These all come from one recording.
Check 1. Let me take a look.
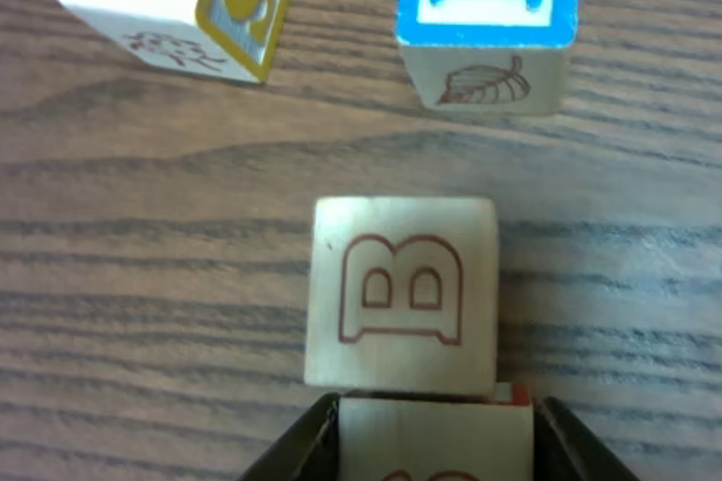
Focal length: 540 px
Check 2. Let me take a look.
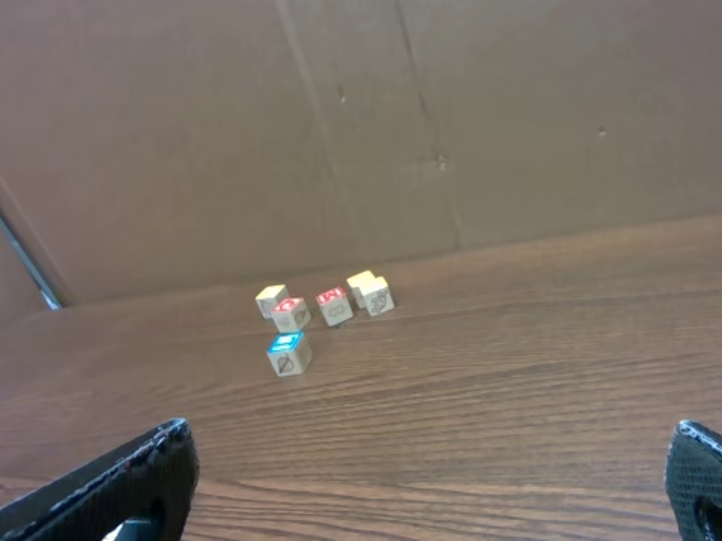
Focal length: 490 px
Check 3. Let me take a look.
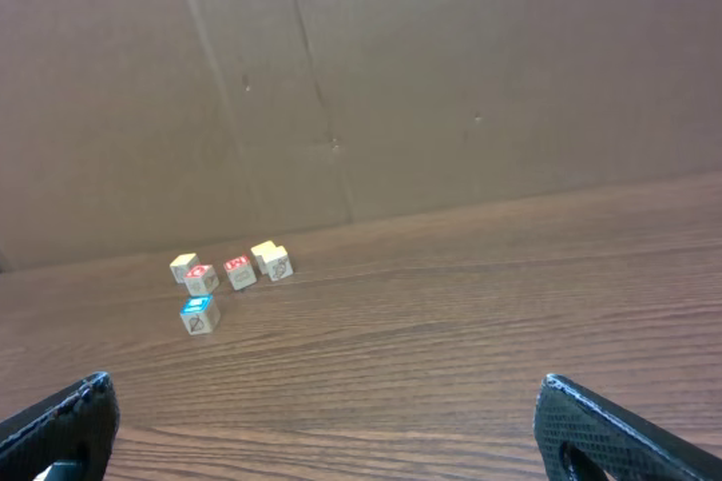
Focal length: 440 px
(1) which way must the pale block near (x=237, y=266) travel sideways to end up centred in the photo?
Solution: Right
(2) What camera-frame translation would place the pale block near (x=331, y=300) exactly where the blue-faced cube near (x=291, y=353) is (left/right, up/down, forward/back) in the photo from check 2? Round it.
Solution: Left by 3 cm, down by 5 cm, back by 7 cm
